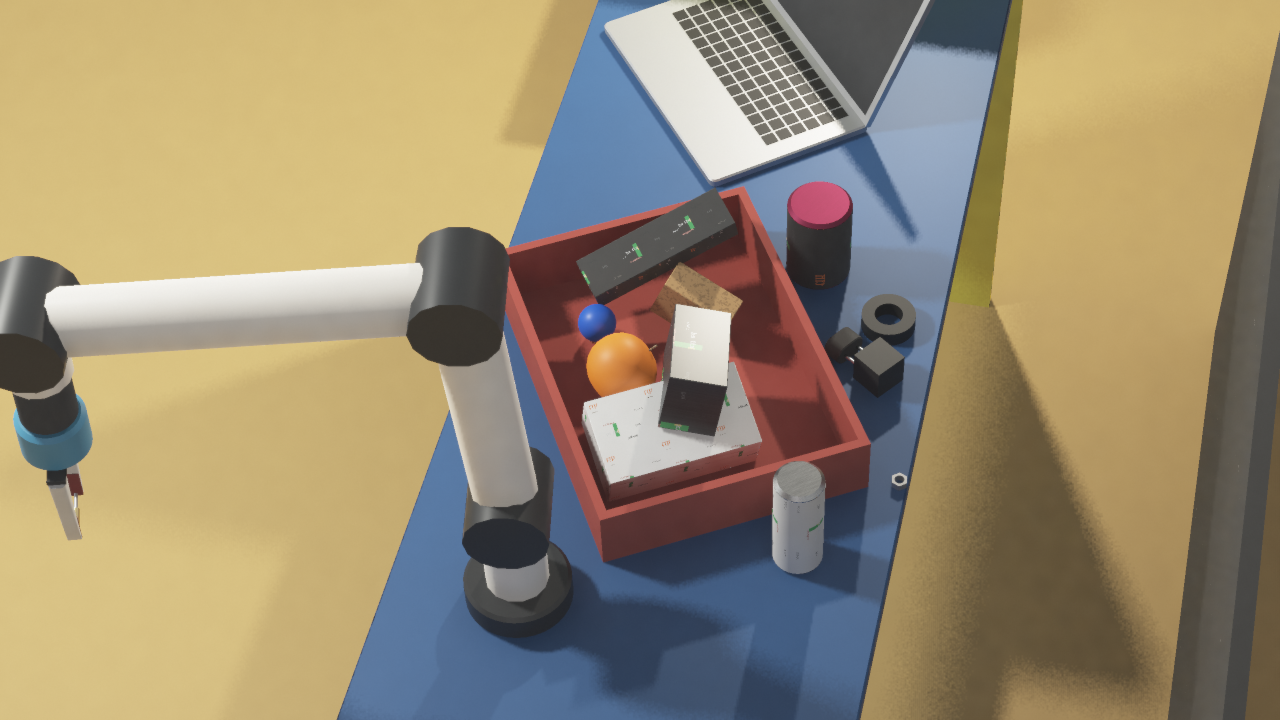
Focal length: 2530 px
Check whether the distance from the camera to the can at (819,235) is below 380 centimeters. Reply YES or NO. YES
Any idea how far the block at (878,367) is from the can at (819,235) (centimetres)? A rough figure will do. 17 centimeters or so.
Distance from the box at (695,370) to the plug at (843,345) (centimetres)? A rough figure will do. I'd say 24 centimeters.
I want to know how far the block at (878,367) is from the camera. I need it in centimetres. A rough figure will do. I'd estimate 278 centimeters.
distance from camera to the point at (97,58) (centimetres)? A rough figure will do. Somewhere near 418 centimeters.
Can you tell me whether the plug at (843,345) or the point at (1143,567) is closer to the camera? The plug at (843,345) is closest.
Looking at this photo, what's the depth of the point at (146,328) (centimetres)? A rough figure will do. Looks like 228 centimeters.
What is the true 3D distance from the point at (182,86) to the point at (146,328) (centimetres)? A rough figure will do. It comes to 192 centimeters.
